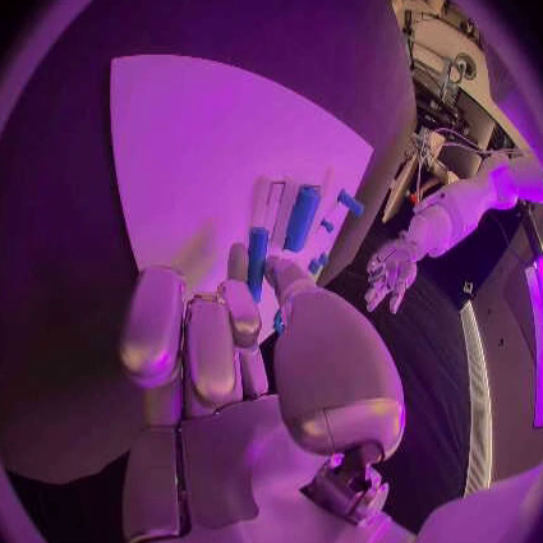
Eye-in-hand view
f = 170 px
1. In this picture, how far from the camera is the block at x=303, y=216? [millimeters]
Roughly 169 mm.
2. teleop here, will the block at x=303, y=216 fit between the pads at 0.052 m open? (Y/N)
Y.
